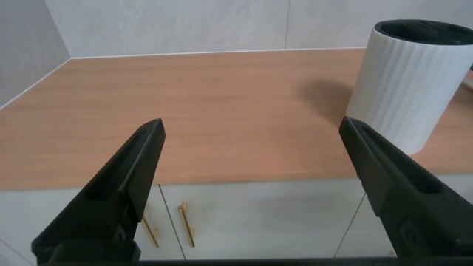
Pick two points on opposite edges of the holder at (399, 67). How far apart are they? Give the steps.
Actual span ~ 15.2 cm
Edges: (366, 48), (451, 98)
Apparent span = sqrt((451 - 366)**2 + (98 - 48)**2) = 99 px
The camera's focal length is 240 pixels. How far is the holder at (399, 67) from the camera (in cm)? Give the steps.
Distance from the camera = focal length * actual span / apparent span = 240 * 15.2 / 99 = 36.8 cm
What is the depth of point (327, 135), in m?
0.482
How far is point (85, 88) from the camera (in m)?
0.671
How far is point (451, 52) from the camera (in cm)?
32.1
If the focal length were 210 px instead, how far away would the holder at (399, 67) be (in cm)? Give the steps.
Distance from the camera = focal length * actual span / apparent span = 210 * 15.2 / 99 = 32.2 cm
